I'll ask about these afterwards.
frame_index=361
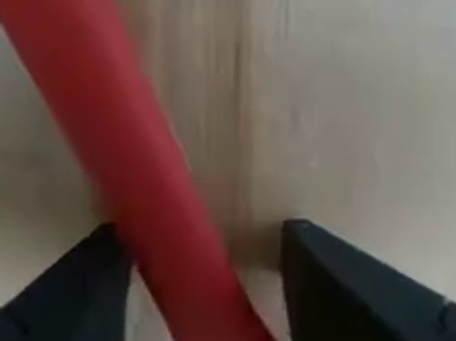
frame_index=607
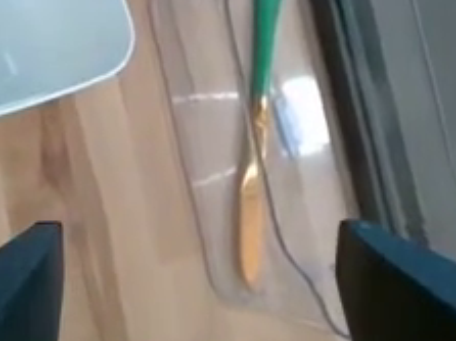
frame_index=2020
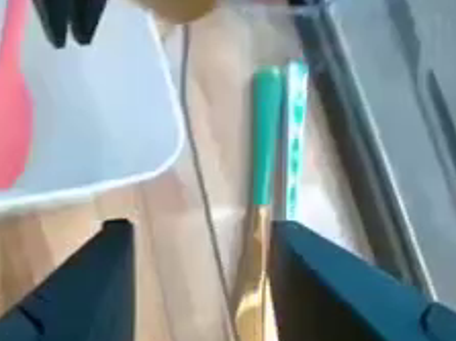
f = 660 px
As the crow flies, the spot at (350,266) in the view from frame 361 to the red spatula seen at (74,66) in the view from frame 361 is 1.6 inches.
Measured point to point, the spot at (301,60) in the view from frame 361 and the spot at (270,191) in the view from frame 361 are 0.7 inches apart.
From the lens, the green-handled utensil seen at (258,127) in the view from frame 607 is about 18.6 inches away.
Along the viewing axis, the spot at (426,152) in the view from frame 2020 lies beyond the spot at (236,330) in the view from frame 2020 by 53.4 inches.
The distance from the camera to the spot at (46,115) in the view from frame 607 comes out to 14.9 inches.
